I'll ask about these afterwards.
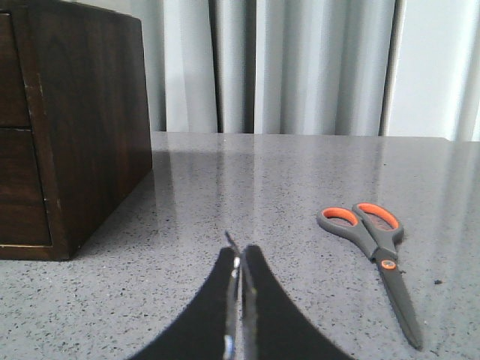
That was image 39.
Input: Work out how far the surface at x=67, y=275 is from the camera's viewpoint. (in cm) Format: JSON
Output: {"answer_cm": 29.6}
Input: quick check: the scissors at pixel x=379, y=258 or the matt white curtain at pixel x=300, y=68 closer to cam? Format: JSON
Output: {"answer": "scissors"}
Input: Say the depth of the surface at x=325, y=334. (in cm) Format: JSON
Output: {"answer_cm": 23.6}
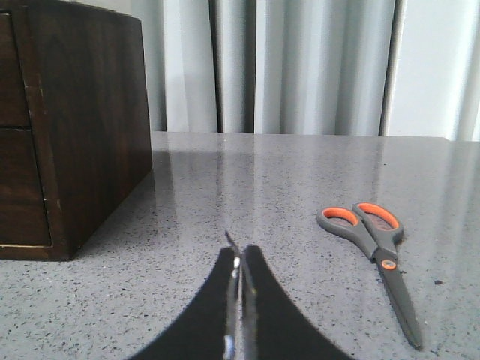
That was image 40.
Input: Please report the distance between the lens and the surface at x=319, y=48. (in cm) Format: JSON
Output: {"answer_cm": 68.9}
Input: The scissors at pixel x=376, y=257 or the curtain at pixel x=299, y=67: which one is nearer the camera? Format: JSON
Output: {"answer": "scissors"}
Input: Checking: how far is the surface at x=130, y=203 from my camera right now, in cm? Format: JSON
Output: {"answer_cm": 42.5}
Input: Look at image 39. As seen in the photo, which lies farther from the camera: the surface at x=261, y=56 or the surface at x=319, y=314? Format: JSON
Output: {"answer": "surface at x=261, y=56"}
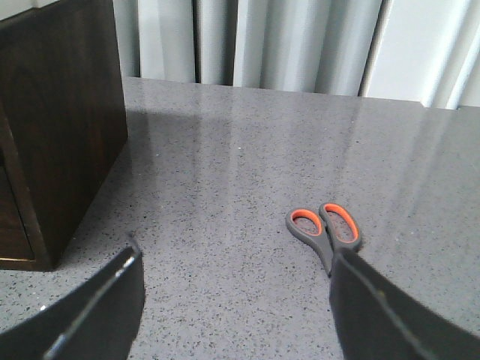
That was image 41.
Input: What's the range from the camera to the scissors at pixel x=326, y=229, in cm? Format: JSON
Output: {"answer_cm": 40.4}
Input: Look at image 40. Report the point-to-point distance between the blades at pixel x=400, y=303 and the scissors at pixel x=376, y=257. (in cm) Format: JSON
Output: {"answer_cm": 5.8}
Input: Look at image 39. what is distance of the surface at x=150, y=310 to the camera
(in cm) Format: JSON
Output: {"answer_cm": 25.8}
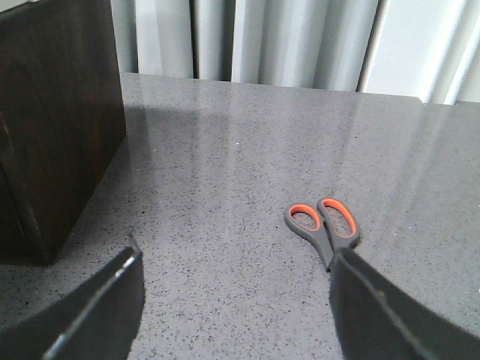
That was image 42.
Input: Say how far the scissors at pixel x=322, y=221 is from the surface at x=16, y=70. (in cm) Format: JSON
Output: {"answer_cm": 31.0}
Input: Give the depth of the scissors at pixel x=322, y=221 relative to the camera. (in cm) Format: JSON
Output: {"answer_cm": 40.1}
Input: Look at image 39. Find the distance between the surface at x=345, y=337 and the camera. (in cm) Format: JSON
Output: {"answer_cm": 23.4}
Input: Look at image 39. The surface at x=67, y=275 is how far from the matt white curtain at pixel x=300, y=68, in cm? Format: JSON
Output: {"answer_cm": 57.8}
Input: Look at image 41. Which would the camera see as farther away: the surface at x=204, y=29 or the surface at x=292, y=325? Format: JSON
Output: {"answer": "surface at x=204, y=29"}
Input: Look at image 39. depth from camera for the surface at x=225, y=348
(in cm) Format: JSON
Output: {"answer_cm": 6.5}
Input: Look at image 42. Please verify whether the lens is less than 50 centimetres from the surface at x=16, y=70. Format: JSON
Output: {"answer": true}
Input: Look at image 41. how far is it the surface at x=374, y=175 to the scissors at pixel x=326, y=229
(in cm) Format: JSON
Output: {"answer_cm": 14.9}
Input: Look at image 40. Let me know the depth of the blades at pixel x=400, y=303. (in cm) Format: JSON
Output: {"answer_cm": 25.4}
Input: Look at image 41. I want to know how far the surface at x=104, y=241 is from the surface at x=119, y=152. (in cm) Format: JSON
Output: {"answer_cm": 17.0}
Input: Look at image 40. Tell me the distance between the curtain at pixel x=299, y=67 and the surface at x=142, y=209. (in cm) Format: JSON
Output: {"answer_cm": 46.2}
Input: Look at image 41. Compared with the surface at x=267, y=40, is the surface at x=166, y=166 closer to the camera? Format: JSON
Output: {"answer": true}
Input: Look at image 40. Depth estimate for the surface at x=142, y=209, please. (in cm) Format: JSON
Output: {"answer_cm": 41.0}
